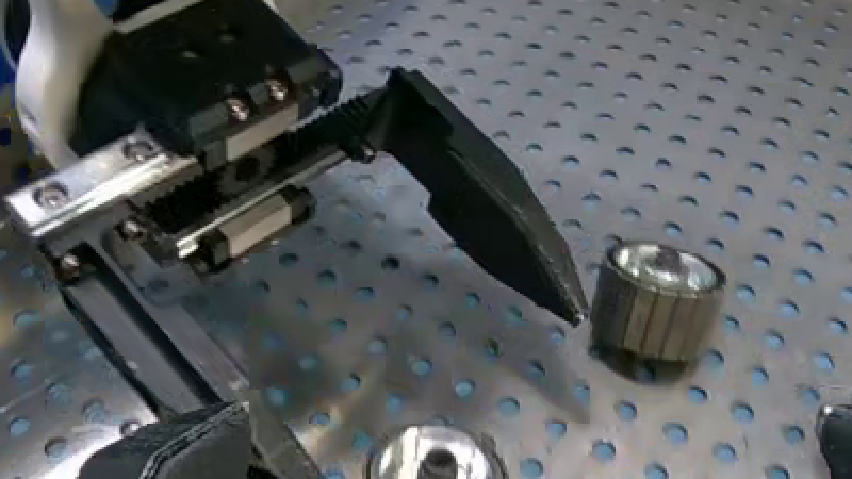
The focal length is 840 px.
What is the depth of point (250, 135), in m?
0.177
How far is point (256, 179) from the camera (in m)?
0.193
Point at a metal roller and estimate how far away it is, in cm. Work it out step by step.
Position in the image: (659, 292)
Edge pixels: (597, 288), (713, 317)
Size in the image = √((713 − 597)² + (317 − 288)²) = 120 px
Physical size ≈ 3.5 cm
Depth = focal length × physical size / size in the image = 840 × 3.5 / 120 = 24.5 cm
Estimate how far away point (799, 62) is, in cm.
34.1
